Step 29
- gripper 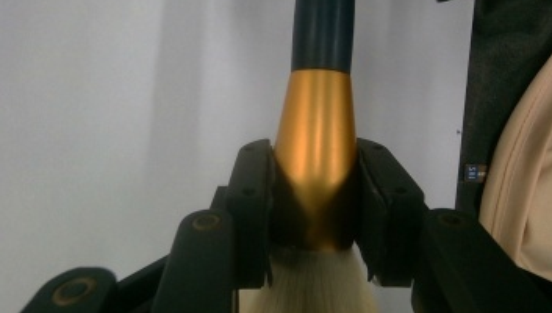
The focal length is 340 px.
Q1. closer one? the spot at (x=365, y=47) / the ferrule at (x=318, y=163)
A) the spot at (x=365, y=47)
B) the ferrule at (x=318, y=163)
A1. B

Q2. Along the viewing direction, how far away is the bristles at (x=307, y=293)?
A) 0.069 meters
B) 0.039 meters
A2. A

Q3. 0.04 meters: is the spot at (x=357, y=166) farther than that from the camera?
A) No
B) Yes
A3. B

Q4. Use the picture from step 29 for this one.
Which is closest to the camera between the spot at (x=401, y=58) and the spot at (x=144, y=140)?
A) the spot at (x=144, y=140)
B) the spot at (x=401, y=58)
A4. A

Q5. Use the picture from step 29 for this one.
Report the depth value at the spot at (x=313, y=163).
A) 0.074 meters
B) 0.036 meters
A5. A

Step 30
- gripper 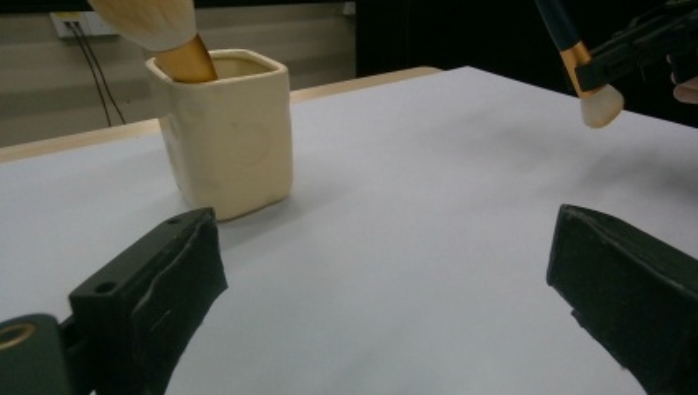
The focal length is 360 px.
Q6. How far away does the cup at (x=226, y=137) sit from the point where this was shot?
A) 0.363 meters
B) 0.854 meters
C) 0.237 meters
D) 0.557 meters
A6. C

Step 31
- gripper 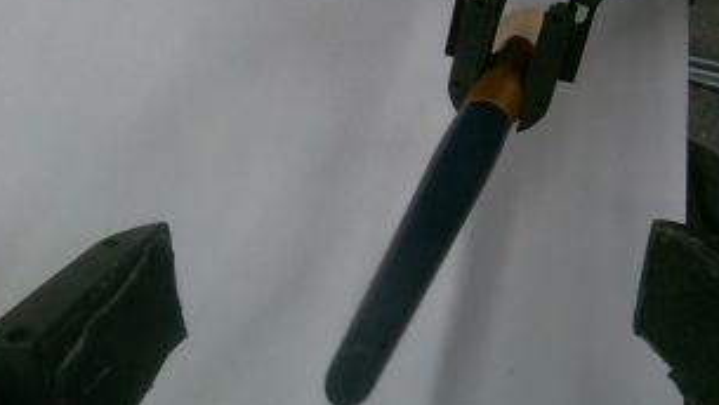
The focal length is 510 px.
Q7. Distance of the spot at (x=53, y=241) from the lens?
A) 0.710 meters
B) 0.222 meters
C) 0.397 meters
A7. B

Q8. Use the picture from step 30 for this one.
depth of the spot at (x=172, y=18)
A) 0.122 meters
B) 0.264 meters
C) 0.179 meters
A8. C

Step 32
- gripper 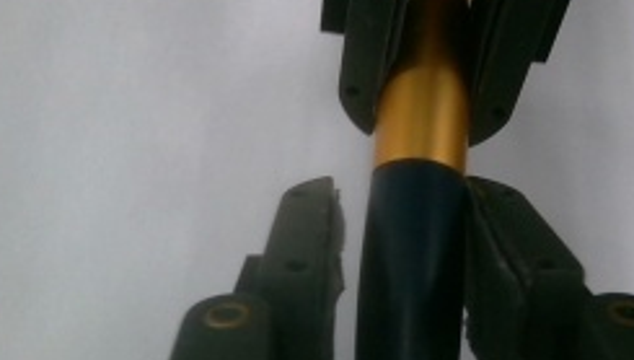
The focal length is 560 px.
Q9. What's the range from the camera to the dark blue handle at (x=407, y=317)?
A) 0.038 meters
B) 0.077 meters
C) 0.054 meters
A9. B

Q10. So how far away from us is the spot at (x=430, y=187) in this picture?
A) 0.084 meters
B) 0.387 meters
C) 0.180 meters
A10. A

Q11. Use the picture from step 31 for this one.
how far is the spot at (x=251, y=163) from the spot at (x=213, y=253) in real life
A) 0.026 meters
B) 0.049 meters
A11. B

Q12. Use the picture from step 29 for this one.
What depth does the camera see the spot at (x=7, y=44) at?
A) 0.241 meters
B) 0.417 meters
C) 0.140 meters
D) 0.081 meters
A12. C

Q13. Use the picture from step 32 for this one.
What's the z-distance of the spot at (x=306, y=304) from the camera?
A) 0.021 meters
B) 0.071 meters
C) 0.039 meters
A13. B

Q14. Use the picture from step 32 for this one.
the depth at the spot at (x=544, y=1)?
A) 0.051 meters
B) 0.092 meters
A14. B

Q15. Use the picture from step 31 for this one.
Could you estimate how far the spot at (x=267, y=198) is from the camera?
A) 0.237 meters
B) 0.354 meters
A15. A

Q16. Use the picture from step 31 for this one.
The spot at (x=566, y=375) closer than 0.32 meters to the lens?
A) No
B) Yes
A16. B

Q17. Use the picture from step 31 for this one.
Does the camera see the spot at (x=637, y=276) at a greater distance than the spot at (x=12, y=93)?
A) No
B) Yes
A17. A

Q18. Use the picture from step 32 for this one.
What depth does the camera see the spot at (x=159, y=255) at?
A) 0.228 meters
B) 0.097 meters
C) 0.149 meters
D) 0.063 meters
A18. C

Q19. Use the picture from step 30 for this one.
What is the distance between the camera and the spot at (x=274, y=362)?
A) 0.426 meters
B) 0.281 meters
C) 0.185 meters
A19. C

